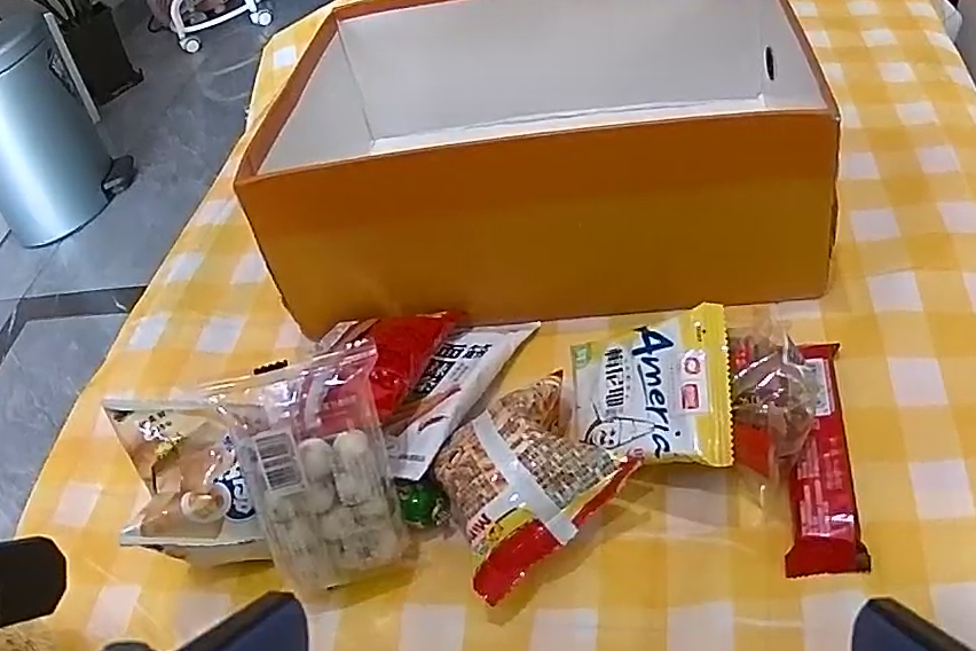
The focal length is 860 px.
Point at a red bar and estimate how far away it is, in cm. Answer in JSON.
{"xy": [824, 483], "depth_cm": 36.0}
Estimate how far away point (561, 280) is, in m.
0.44
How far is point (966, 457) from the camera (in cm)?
37.3
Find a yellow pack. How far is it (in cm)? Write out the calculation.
Location: (663, 391)
Endpoints: (644, 323), (651, 462)
Apparent size = √((651 − 644)² + (462 − 323)²) = 139 px
Actual size ≈ 6.2 cm
Depth = focal length × actual size ÷ apparent size = 860 × 6.2 ÷ 139 = 38.4 cm
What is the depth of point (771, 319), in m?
0.45
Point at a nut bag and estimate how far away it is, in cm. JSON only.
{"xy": [534, 471], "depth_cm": 34.5}
